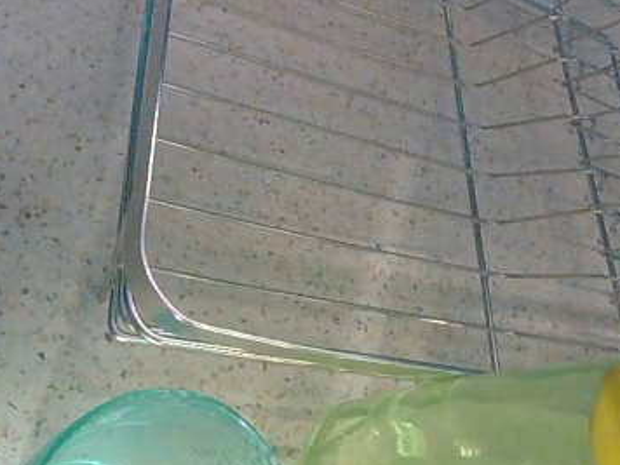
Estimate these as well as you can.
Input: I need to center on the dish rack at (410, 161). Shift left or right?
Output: Right!
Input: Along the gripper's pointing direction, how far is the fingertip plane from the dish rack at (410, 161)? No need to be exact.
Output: Roughly 29cm ahead of the tips.
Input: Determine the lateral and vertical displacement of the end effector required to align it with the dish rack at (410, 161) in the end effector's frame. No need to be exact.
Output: You'd move 9cm to the right and 11cm down.
